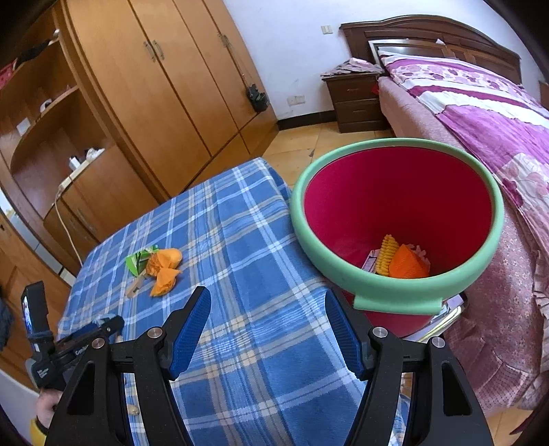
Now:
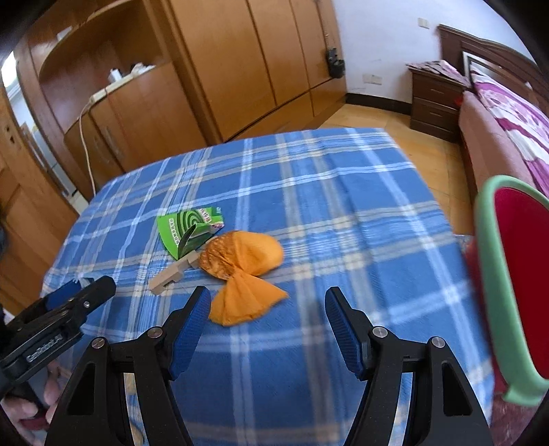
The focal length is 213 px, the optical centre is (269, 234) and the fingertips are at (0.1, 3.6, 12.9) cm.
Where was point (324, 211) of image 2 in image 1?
[206, 228]
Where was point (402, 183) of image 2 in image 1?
[255, 194]
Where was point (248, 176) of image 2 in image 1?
[172, 222]
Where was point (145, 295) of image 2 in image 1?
[125, 301]
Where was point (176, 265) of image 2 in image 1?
[137, 278]
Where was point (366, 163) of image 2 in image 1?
[237, 189]
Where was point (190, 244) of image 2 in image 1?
[141, 264]
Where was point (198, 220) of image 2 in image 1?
[146, 253]
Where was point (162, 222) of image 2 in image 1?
[129, 262]
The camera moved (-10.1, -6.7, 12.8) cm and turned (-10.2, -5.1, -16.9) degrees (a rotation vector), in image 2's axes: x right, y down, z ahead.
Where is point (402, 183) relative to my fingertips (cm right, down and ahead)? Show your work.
Match in image 1: (255, 194)
Lens distortion: too large to triangulate
Estimated depth ≈ 18.1 cm
Right of the camera ≈ 13.5 cm
Down from the camera ≈ -5.2 cm
From the fingertips = (right, down, depth) − fingertips = (13.5, -5.2, 18.1) − (0.1, 3.6, 12.9) = (13.4, -8.8, 5.2) cm
Is that point where the fingertips would close? no
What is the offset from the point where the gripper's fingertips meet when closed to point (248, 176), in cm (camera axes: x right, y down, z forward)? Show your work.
Match in image 1: (172, 222)
Lens distortion: too large to triangulate
Estimated depth ≈ 23.8 cm
Right of the camera ≈ -2.5 cm
Down from the camera ≈ -6.8 cm
From the fingertips = (right, down, depth) − fingertips = (-2.5, -6.8, 23.8) − (0.1, 3.6, 12.9) = (-2.6, -10.4, 10.9) cm
Is that point where the fingertips would close? no
